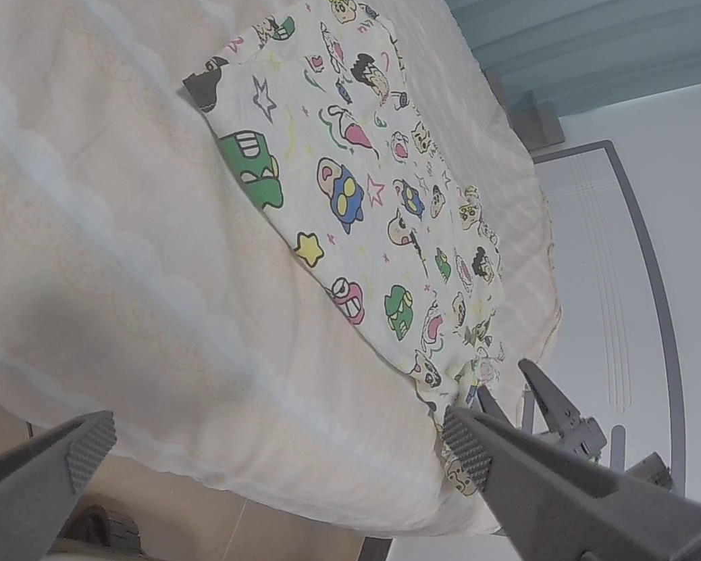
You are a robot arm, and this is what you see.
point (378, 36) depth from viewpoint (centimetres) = 32.6
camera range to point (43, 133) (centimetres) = 9.3
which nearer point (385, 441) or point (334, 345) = point (334, 345)
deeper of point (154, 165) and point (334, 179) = point (334, 179)
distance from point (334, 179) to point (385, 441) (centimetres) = 21.7
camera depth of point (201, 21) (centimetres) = 16.2
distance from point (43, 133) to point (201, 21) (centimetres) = 12.6
